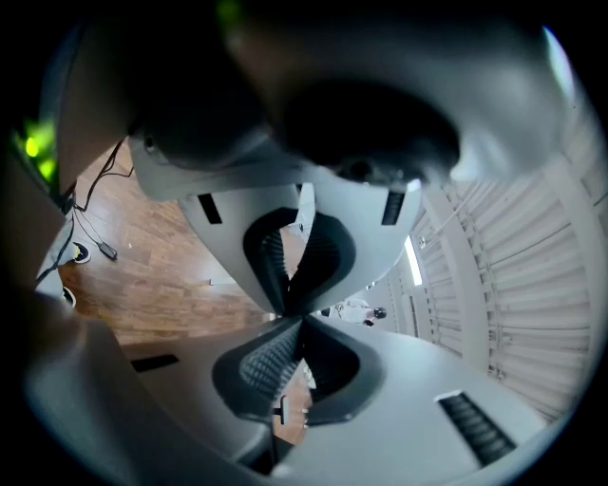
Need the farther of pixel column 186, row 253 and pixel column 201, row 251 from the camera. pixel column 201, row 251
Let me know the depth of pixel column 202, row 289. Report lengths in m. Digits only. 1.072
For this image, determine the depth of pixel column 220, row 322. Report lengths in m. Digits only. 1.144
how far apart pixel column 186, row 253 and pixel column 201, row 251
Report lengths in m. Digits only. 0.159
Need depth of pixel column 421, row 293 from the camera. Report lengths in m. Digits only. 2.869
Farther one, pixel column 197, row 276 or pixel column 413, row 264? pixel column 413, row 264
how far between pixel column 202, row 289 and pixel column 413, row 264
Report lengths in m. Digits only. 3.050
